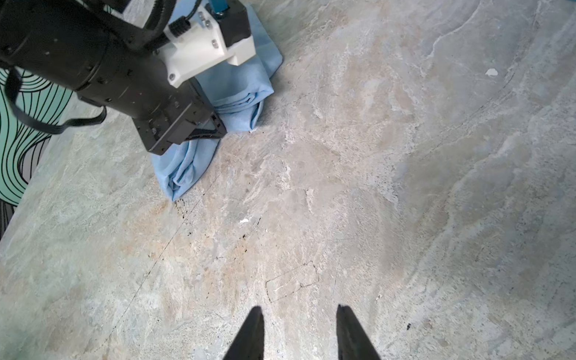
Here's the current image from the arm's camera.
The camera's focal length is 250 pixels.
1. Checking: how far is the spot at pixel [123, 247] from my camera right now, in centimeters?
In this image, the depth of the spot at pixel [123, 247] is roughly 35.9 cm.
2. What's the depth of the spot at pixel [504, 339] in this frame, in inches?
The spot at pixel [504, 339] lies at roughly 6.3 in from the camera.
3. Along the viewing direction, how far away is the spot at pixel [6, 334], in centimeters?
The distance between the lens and the spot at pixel [6, 334] is 42.3 cm.
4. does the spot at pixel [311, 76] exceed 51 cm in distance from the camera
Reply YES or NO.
NO
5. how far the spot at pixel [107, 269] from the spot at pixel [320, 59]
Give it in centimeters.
The spot at pixel [107, 269] and the spot at pixel [320, 59] sit about 39.5 cm from each other.
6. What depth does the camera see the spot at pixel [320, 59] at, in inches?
The camera sees the spot at pixel [320, 59] at a depth of 11.8 in.
